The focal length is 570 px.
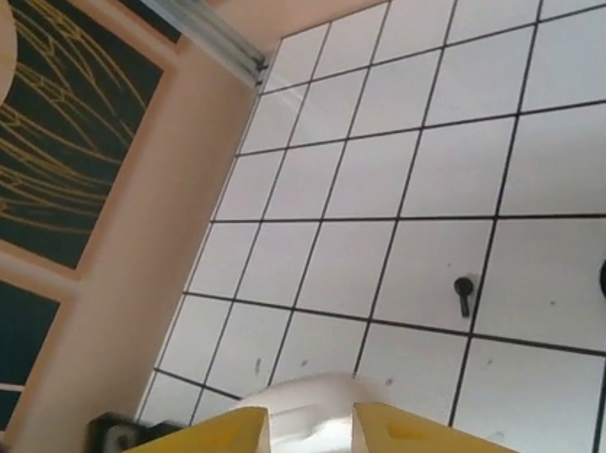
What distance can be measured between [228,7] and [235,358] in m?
0.501

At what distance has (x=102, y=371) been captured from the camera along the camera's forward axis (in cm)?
72.9

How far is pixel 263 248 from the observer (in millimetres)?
662

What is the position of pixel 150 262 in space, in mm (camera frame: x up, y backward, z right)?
(-49, -781, -209)

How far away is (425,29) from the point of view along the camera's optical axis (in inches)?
24.99

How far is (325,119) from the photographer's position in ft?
2.255

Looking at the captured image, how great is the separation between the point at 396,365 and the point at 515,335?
0.103 meters

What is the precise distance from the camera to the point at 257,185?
72.6 centimetres

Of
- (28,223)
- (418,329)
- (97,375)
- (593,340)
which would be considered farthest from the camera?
(97,375)

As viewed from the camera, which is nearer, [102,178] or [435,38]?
[435,38]

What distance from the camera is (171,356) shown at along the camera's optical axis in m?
0.691

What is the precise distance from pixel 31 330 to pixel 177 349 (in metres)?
0.175

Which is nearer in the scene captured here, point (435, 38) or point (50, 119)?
point (435, 38)

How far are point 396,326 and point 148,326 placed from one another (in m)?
0.405

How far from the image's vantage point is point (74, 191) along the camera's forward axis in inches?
28.37

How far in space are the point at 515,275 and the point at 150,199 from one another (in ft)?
1.697

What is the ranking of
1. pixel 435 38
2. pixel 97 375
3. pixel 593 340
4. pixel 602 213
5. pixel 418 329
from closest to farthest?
pixel 593 340 < pixel 602 213 < pixel 418 329 < pixel 435 38 < pixel 97 375

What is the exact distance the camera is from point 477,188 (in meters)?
0.496

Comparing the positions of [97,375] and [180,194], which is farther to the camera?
[180,194]

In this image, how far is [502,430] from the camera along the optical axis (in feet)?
1.297

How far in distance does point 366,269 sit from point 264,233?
17.0cm

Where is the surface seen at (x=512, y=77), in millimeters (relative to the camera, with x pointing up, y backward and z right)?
(137, -523, 192)

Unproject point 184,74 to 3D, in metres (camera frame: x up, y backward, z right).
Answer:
(0.223, -0.837, -0.173)
